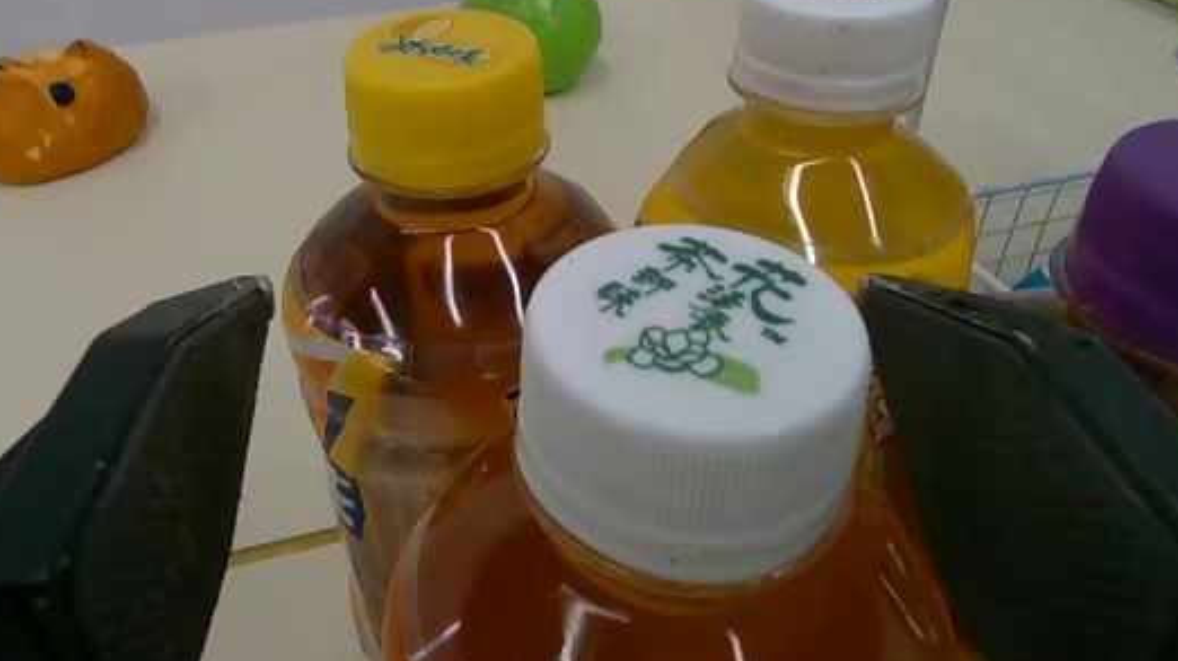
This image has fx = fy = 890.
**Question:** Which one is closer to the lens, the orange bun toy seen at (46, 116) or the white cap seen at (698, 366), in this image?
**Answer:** Closer: the white cap

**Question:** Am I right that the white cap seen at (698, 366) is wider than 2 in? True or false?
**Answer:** False.

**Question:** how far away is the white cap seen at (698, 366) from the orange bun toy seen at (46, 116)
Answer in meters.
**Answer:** It comes to 0.392 m.

